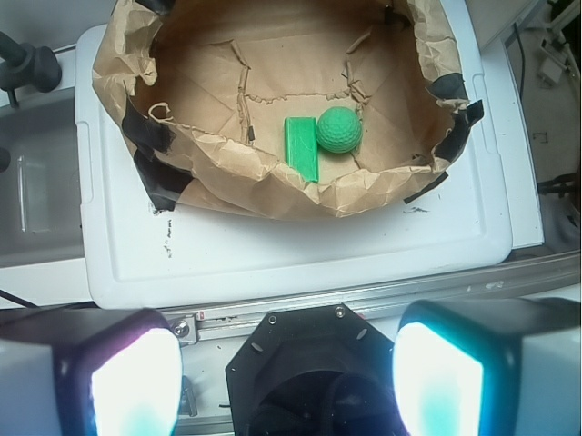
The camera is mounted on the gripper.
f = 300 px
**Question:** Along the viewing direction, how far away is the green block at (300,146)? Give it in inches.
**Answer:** 11.1 inches.

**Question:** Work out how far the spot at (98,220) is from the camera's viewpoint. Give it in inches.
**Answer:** 11.7 inches.

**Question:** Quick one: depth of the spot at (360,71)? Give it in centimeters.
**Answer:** 30.3 centimeters.

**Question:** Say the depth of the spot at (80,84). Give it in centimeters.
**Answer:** 30.5 centimeters.

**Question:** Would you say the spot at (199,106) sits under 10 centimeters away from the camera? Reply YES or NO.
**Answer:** NO.

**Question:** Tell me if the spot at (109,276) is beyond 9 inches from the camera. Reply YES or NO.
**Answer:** YES.

